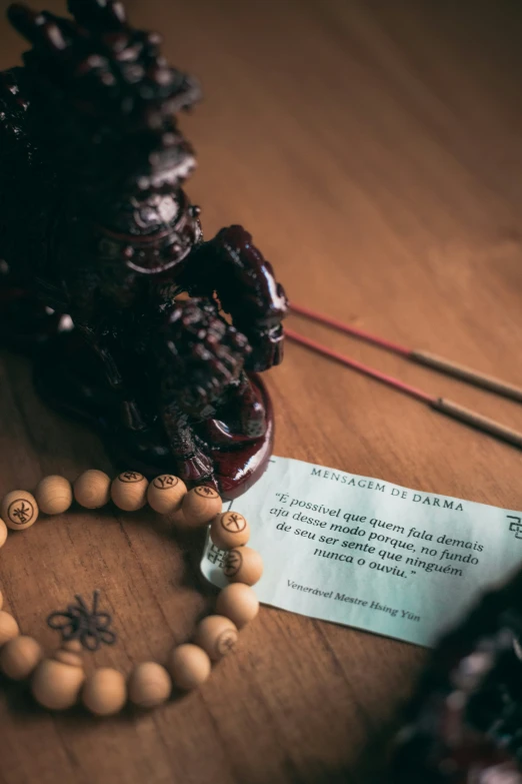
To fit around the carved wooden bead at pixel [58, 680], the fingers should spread 1.1 cm.
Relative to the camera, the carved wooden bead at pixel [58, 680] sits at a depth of 27.4 cm.
